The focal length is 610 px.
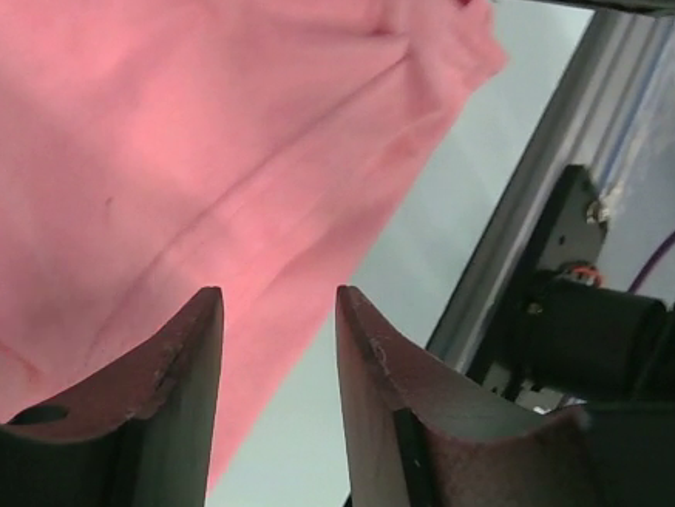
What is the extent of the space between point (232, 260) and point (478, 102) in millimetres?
167

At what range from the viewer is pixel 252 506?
0.233 m

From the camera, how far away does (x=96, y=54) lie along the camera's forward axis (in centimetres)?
15.4

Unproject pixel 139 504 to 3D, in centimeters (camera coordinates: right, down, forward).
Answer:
(-2.2, 2.8, 6.6)

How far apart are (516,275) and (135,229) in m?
0.242

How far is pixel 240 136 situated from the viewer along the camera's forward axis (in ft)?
0.631

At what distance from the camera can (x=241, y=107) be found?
0.625 ft

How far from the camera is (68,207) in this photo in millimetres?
155

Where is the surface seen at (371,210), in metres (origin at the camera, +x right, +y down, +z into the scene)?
(0.013, -0.017, 0.243)

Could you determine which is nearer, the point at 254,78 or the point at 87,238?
the point at 87,238

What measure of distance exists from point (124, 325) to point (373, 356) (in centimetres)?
9.4

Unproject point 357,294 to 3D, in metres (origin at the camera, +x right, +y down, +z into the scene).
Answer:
(0.004, 0.009, 0.142)

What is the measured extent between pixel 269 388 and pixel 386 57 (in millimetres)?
132

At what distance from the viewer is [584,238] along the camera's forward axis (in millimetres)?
390

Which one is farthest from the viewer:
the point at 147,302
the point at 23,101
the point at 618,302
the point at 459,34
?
the point at 618,302

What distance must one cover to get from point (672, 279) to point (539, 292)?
28.4cm

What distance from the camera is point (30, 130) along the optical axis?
0.146m

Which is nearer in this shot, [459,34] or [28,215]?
[28,215]

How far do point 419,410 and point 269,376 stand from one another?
0.497ft

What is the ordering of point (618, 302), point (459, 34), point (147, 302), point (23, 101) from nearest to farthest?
point (23, 101)
point (147, 302)
point (459, 34)
point (618, 302)

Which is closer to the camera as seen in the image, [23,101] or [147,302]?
[23,101]

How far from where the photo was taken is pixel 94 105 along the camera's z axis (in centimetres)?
15.7

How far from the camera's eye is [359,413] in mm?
110
